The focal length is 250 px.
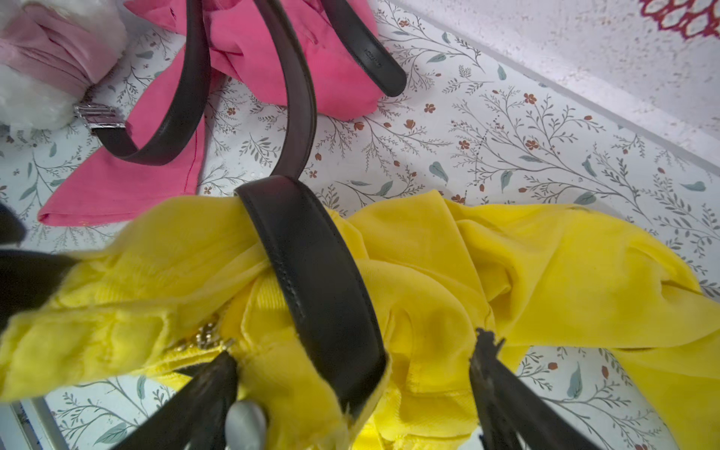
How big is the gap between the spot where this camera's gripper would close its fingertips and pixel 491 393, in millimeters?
45

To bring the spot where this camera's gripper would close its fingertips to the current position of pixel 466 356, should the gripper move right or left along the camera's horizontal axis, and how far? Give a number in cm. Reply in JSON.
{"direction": "right", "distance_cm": 5.8}

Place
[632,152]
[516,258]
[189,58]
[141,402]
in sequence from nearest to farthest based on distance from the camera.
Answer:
[516,258], [141,402], [189,58], [632,152]

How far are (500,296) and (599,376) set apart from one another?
5.48 inches

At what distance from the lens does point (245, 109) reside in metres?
0.393

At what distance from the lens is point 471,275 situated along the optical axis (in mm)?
222

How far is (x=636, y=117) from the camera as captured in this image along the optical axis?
364 millimetres

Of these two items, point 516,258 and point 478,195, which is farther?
point 478,195

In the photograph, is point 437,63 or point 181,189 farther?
point 437,63

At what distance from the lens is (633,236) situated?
0.783 ft

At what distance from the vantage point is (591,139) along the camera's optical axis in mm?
344

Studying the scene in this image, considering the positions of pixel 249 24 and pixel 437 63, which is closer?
pixel 249 24

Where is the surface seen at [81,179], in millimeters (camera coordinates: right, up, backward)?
(-377, 52, -343)

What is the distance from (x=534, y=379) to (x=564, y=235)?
140 millimetres

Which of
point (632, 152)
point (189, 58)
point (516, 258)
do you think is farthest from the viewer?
point (632, 152)

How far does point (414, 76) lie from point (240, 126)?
280 millimetres

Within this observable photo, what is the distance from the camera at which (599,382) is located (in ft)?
0.834

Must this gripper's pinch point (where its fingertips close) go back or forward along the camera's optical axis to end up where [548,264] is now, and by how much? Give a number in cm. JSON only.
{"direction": "forward", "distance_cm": 14.1}

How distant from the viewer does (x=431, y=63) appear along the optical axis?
40.4cm

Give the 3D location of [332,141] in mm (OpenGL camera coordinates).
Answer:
(-36, 106, -366)

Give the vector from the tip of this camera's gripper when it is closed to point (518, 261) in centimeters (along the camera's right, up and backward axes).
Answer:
(14.8, 1.5, -13.6)

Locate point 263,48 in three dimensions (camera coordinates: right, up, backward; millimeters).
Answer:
(-123, 208, -328)

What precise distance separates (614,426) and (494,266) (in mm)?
183

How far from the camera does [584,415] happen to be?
24.6cm

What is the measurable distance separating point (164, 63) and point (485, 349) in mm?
590

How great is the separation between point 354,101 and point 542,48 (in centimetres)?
31.0

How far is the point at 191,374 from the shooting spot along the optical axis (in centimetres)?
9.5
